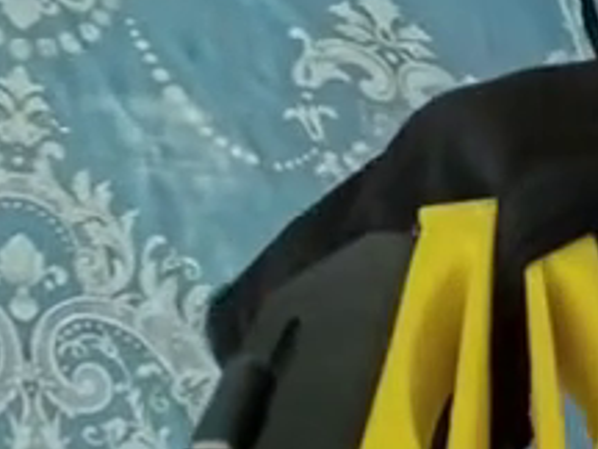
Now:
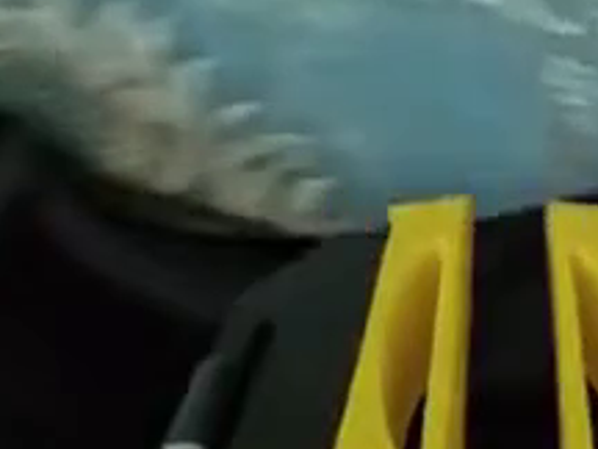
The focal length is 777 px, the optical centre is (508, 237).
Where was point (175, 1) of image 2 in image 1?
[118, 170]
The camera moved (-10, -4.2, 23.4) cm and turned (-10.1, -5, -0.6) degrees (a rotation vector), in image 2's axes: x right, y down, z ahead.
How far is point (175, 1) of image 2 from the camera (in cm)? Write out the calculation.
In image 1: (118, 170)
Lens distortion: too large to triangulate
Depth by eye ~ 37.8 cm
